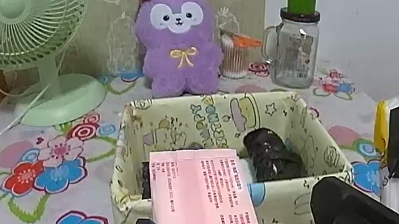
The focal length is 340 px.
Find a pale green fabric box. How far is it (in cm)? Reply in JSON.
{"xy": [292, 199], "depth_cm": 25.8}
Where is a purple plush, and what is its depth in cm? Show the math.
Location: (179, 36)
Edges: (140, 44), (213, 32)
Size in the image = √((213 − 140)² + (44 − 32)²) = 74 px
Physical size ≈ 12.9 cm
Distance = focal length × physical size / size in the image = 340 × 12.9 / 74 = 59.3 cm
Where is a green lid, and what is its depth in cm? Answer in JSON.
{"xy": [302, 0], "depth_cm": 52.8}
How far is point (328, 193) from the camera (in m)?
0.108
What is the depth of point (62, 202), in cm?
37.2
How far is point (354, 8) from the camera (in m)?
0.682
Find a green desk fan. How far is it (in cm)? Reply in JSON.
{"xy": [17, 17], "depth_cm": 37.0}
